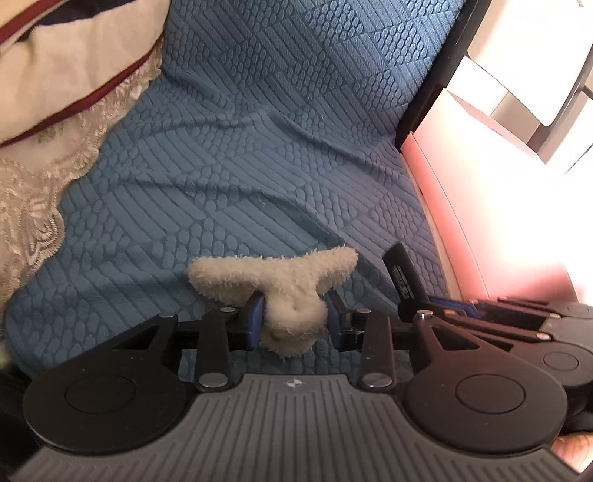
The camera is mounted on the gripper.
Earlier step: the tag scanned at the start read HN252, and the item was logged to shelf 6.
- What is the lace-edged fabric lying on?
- The lace-edged fabric is lying on the blue quilted cover.
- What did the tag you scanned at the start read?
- The tag read HN252.
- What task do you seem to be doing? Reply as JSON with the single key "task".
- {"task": "picking up a soft toy with the gripper"}
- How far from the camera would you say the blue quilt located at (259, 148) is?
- 28.6 cm
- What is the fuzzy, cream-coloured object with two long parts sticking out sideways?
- A plush toy
